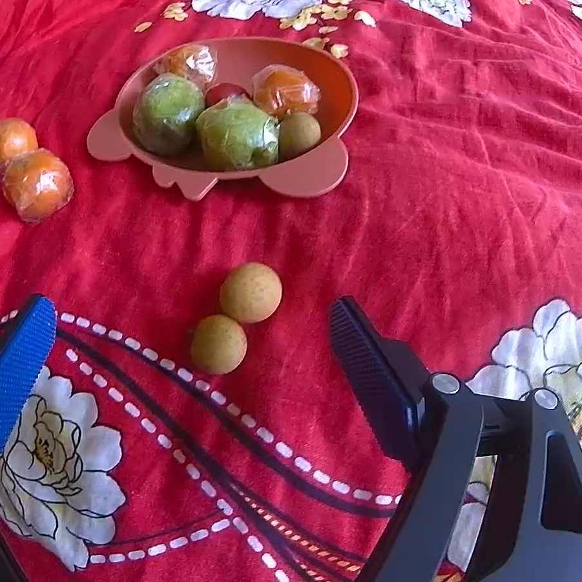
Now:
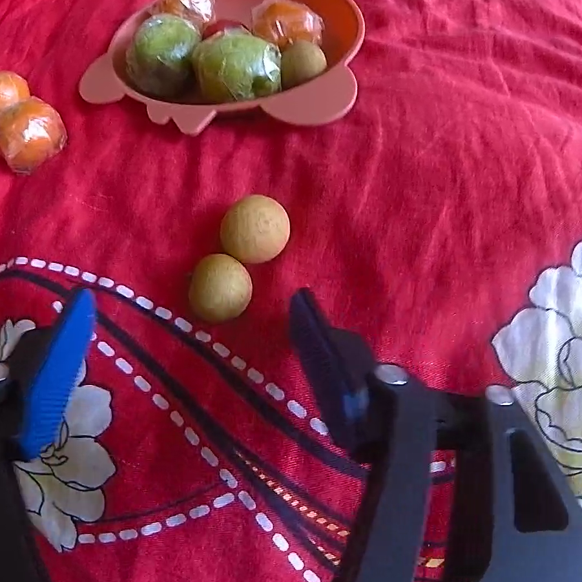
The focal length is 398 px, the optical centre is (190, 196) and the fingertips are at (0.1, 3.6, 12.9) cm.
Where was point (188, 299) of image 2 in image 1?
[190, 354]
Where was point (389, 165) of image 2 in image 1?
[372, 237]
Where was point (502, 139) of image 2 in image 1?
[477, 212]
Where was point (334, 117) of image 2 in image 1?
[326, 190]
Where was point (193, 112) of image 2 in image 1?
[196, 178]
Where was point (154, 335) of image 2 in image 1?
[159, 384]
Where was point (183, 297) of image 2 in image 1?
[185, 351]
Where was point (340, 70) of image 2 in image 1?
[333, 142]
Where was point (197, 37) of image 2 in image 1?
[201, 100]
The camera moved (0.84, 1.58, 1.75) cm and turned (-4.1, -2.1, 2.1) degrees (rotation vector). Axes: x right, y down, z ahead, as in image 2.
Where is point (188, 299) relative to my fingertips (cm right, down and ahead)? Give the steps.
Same point in image 1: (190, 354)
Lens distortion: too large to triangulate
Depth by eye: about 14.3 cm
Right of the camera = (x - centre x) * depth / focal length = (188 - 190) * 14.3 / 398 = -0.1 cm
Down from the camera = (y - centre y) * depth / focal length = (299 - 196) * 14.3 / 398 = 3.7 cm
Offset = (right, down, depth) - fingertips = (-0.1, 3.7, 14.3) - (0.1, 3.6, 12.9) = (-0.2, 0.1, 1.4) cm
Is that point where the fingertips would close? maybe
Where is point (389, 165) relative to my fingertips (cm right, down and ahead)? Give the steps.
Same point in image 1: (372, 237)
Lens distortion: too large to triangulate
Depth by eye: about 14.3 cm
Right of the camera: about 7.9 cm
Down from the camera: about -1.3 cm
Offset = (right, down, depth) - fingertips = (7.9, -1.3, 14.3) - (0.1, 3.6, 12.9) = (7.8, -4.9, 1.4) cm
Is that point where the fingertips would close? no
